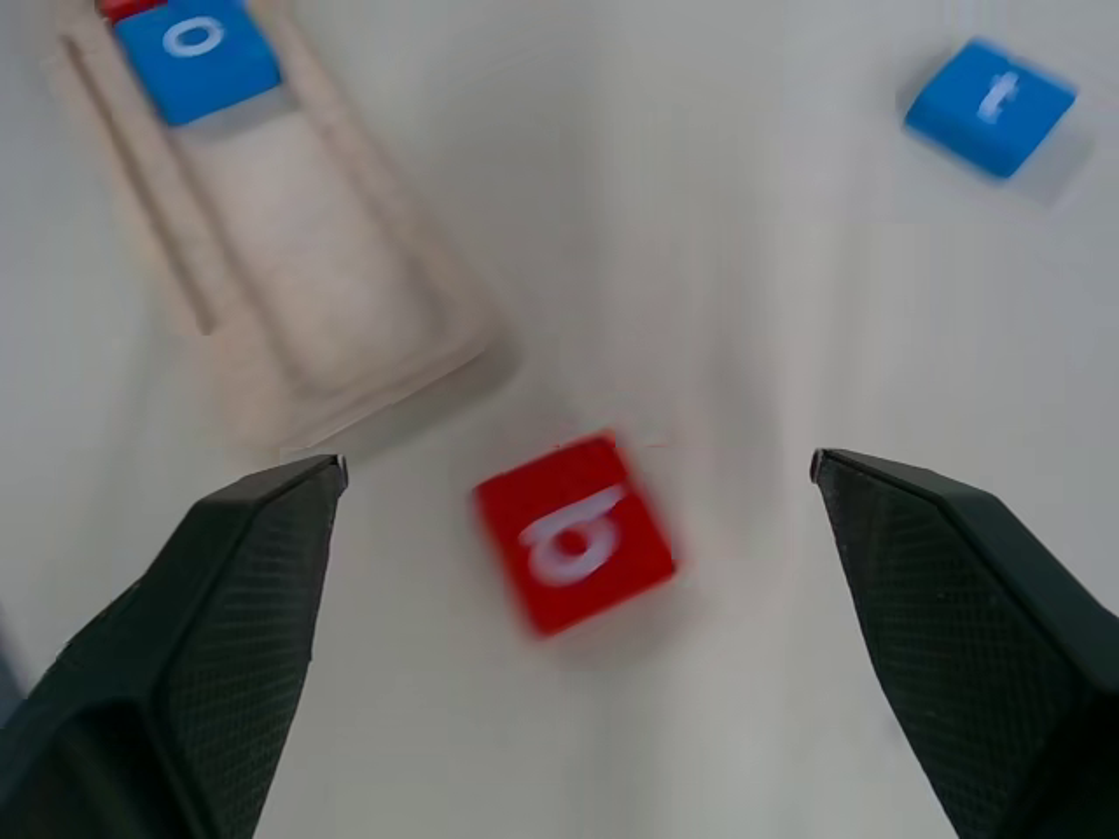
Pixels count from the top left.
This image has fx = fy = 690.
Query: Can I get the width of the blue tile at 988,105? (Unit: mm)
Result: ~33 mm
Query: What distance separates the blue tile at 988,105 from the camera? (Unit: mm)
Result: ~187 mm
